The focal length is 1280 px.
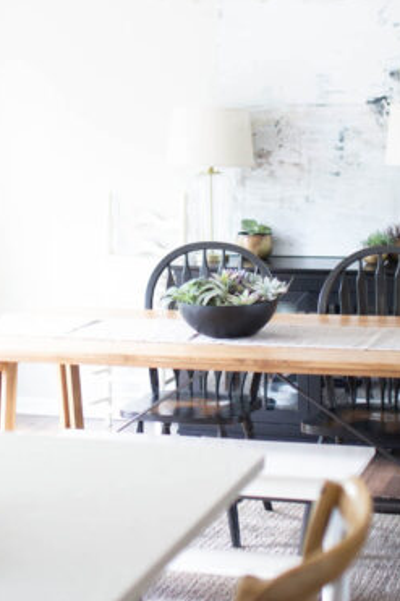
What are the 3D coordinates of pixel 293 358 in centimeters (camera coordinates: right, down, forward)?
(26, 16, 354)

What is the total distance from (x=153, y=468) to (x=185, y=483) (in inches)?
4.1

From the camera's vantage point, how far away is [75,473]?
2145 millimetres

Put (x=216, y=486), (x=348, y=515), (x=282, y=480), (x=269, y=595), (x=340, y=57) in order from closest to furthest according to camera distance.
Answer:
(x=269, y=595) < (x=348, y=515) < (x=216, y=486) < (x=282, y=480) < (x=340, y=57)

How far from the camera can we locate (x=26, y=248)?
6031 millimetres

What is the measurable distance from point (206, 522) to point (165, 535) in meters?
0.12

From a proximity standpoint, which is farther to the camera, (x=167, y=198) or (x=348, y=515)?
(x=167, y=198)

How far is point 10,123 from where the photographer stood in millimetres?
5960

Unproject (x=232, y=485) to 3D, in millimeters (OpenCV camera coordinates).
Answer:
(51, 293, 2093)

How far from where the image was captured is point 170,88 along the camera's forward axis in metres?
5.74

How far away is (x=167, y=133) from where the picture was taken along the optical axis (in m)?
5.75

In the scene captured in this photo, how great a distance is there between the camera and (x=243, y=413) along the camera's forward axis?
409cm

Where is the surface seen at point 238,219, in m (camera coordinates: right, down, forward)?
(0.17, -0.36, 5.65)

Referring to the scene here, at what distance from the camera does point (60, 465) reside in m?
2.20

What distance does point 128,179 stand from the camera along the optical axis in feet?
19.1

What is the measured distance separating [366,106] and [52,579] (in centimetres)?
404

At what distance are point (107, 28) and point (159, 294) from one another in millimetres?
1276

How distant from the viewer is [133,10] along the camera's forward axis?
5.73 metres

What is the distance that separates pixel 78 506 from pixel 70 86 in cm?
413

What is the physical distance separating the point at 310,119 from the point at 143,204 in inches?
34.1

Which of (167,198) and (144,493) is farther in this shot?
(167,198)

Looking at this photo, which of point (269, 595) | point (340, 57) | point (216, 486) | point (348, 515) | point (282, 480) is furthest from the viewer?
point (340, 57)

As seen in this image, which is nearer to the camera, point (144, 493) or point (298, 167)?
point (144, 493)
